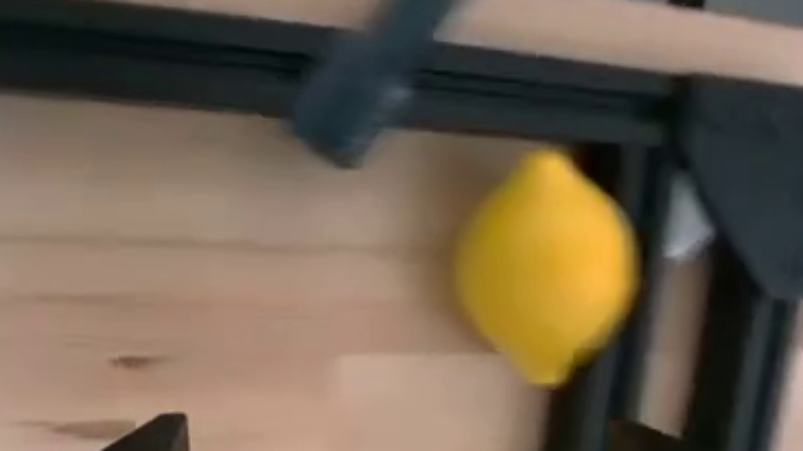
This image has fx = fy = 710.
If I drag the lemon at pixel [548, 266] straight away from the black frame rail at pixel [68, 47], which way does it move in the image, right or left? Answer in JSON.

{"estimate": "right"}

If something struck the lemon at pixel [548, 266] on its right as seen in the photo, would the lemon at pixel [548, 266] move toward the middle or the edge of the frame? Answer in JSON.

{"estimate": "the middle"}

